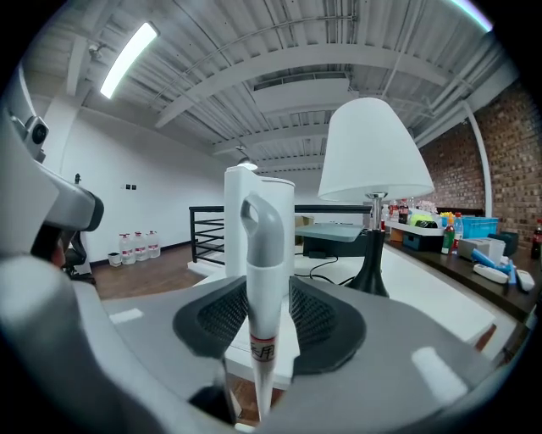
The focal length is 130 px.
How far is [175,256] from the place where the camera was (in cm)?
218.5

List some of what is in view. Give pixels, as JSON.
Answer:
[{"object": "broom", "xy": [264, 253]}]

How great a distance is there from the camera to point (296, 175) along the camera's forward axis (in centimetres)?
513.9

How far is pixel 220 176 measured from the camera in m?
3.95

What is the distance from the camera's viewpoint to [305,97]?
4.941 feet

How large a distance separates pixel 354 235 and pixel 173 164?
341.9cm

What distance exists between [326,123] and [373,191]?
131.56 inches

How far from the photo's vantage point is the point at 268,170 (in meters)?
5.28

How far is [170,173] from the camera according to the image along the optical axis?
240.3cm

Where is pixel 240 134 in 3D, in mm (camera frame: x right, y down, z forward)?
(-756, -2152, 3104)

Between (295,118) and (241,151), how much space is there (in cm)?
209.7

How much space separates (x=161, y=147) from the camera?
2.09m

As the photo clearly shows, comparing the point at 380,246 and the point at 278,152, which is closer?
the point at 380,246

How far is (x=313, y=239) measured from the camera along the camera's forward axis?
1.417 ft

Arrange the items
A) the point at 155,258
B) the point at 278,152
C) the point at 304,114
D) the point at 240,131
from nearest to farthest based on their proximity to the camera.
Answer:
the point at 155,258, the point at 304,114, the point at 240,131, the point at 278,152

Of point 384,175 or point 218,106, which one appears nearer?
point 384,175

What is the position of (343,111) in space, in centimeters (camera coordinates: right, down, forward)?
(13.3, -18.0, 17.0)

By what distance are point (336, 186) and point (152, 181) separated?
313.1cm
